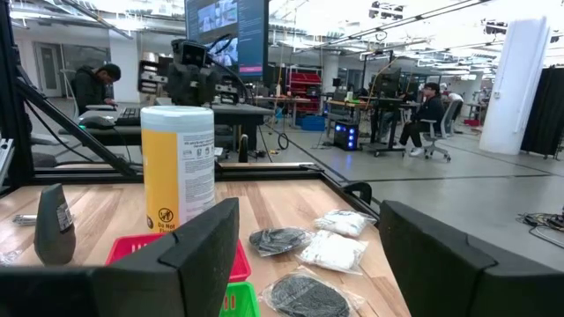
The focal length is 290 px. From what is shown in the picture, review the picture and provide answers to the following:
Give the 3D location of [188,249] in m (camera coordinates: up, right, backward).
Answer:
(-0.021, -0.022, -0.066)

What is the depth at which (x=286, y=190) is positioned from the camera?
28.50 inches

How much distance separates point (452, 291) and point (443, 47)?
7008 millimetres

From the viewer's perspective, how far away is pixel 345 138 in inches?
213.82

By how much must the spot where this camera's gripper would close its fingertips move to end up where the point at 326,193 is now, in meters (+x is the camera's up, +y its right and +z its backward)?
(-0.066, 0.103, -0.620)

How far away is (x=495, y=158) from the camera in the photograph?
5.484 meters

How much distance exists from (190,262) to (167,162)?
1.246ft

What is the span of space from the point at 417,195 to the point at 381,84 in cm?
235.2

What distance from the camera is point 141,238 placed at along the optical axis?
1.213 feet

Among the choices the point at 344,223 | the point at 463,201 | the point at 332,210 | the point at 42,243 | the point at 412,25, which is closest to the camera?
the point at 42,243

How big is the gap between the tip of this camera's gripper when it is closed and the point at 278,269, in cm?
33.4

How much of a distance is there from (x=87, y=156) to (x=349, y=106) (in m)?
4.982

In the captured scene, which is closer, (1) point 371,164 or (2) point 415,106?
(1) point 371,164

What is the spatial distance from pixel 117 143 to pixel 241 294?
3.101 feet

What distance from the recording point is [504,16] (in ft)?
17.758

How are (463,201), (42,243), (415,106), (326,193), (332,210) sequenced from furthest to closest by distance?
(415,106) > (463,201) > (326,193) > (332,210) > (42,243)

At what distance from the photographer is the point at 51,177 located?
26.02 inches

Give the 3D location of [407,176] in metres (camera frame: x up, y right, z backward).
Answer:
(-0.235, 1.781, -4.041)

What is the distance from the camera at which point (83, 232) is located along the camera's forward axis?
46.9cm

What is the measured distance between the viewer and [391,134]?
210.33 inches

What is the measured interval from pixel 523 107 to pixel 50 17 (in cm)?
869.6

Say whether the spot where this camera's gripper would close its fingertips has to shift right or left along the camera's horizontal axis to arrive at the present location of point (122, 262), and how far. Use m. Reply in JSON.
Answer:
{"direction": "left", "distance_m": 0.044}

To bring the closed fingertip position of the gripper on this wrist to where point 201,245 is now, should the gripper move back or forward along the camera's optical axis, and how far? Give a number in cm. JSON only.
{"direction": "back", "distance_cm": 4.0}

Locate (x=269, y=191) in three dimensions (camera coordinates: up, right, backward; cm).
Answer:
(-7.9, -3.2, -71.6)

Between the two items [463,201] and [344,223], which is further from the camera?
[463,201]

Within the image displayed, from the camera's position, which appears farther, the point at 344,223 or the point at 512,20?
the point at 512,20

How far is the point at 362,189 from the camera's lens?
70.6 centimetres
